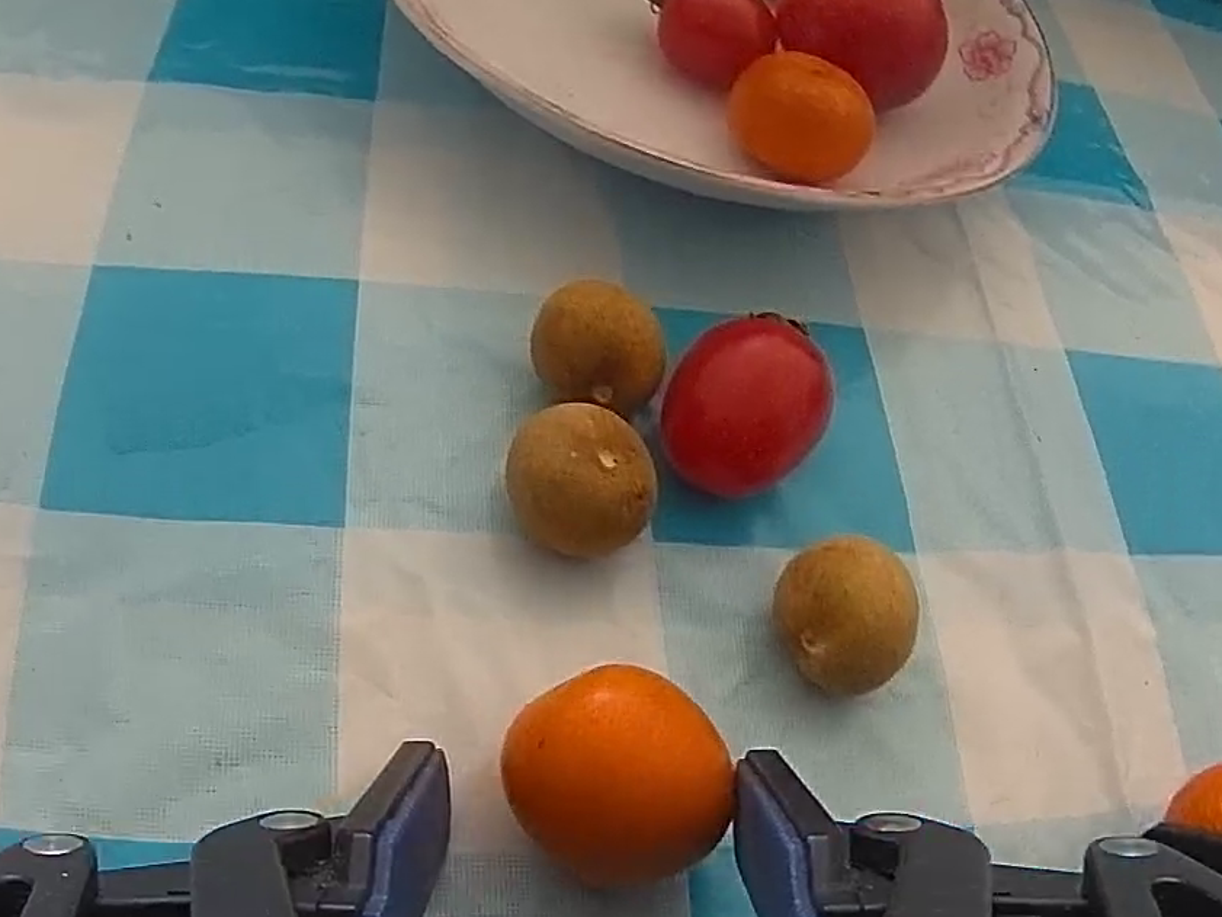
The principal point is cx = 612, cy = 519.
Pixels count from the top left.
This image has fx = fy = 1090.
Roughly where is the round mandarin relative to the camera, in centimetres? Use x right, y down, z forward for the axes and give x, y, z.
[0.3, 3.2, 13.9]
